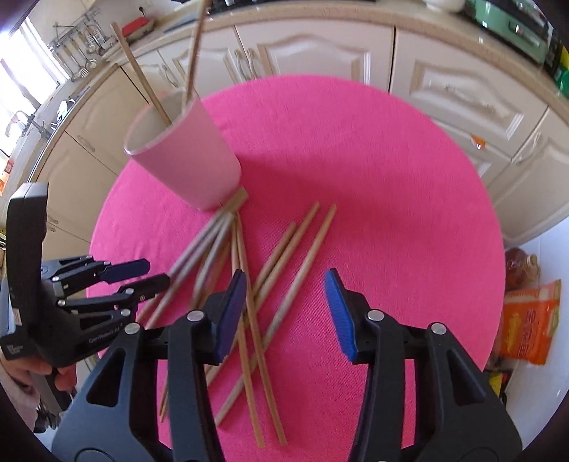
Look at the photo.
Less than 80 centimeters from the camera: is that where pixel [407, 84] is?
Yes.
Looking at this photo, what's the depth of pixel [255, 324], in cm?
Approximately 17.0 centimeters.
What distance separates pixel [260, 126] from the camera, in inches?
It's roughly 10.4 inches from the lens.
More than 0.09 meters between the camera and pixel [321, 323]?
Yes.
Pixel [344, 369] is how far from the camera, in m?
It's roughly 0.145 meters from the lens.
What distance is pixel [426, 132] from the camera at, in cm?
Approximately 21.6 centimeters.
